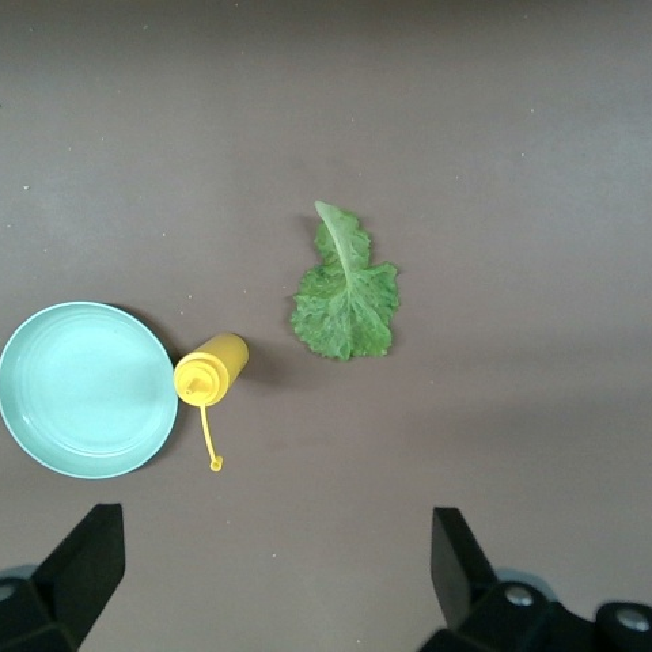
Coming at the lettuce leaf from the side nearest the gripper: is that from the right or left in the image?
A) right
B) left
Answer: B) left
In standard image pixel coordinates, would the check x(the yellow squeeze bottle near <207, 372>) < x(the lettuce leaf) pass?
A) yes
B) no
Answer: A) yes
